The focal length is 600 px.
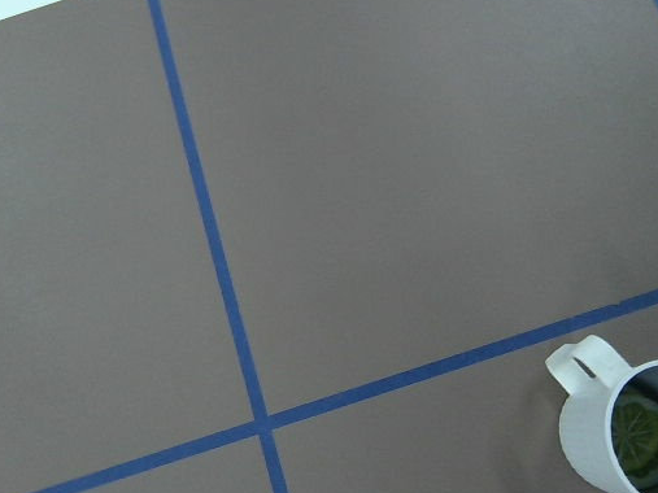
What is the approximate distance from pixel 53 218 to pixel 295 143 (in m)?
0.20

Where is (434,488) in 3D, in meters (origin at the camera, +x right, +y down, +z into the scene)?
(0.072, 0.166, 0.416)

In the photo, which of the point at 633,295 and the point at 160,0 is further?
the point at 160,0

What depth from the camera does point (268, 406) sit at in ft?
1.43

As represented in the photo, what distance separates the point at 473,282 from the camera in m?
0.45

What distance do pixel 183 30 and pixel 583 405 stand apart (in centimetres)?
42.7

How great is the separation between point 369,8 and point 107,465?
1.367ft

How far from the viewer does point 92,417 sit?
44.2cm

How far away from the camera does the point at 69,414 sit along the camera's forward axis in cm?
44.4

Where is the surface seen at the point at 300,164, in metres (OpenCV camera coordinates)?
(-0.023, -0.066, 0.482)

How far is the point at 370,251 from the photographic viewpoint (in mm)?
461

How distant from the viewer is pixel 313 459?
42.6cm

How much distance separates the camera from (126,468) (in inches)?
16.99

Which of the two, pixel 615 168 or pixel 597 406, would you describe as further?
pixel 615 168

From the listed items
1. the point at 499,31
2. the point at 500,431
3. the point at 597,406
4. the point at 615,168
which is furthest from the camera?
the point at 499,31

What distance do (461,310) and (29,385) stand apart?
328 mm

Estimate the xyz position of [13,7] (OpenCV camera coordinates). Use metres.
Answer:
(-0.342, -0.260, 0.646)

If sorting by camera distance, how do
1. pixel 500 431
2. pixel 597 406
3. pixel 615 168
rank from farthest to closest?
pixel 615 168 → pixel 500 431 → pixel 597 406

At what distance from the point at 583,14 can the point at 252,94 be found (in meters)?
0.28

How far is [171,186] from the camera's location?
48.4 centimetres

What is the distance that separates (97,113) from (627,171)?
0.43 meters

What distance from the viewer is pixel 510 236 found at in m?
0.46

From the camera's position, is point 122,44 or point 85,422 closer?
point 85,422
